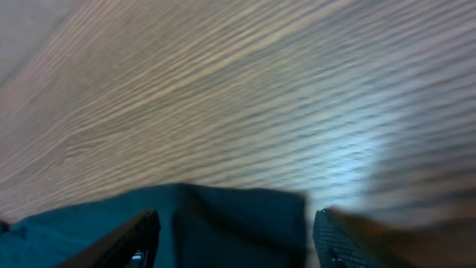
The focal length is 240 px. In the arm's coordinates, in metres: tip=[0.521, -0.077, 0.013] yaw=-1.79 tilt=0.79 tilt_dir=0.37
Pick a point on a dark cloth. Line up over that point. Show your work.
Dark cloth: pixel (232, 228)
Where the gripper would land: (258, 215)
Error right in the image ≈ -0.015 m
Error up in the image ≈ -0.007 m
Image right, in the arm's axes = (cos(yaw), sin(yaw)) = (cos(-1.79), sin(-1.79)) = (-0.217, -0.976)
Image up, in the arm's axes = (-sin(yaw), cos(yaw)) = (0.976, -0.217)
Move = error right × image right + error up × image up = -0.015 × (-0.217, -0.976) + (-0.007) × (0.976, -0.217) = (-0.004, 0.016) m
Target = tip + move = (0.521, -0.077) + (-0.004, 0.016) = (0.517, -0.061) m
Length of the move = √((-0.004)² + 0.016²) = 0.016 m
Lined up to begin with (within 0.02 m)? 0.016 < 0.02, so yes
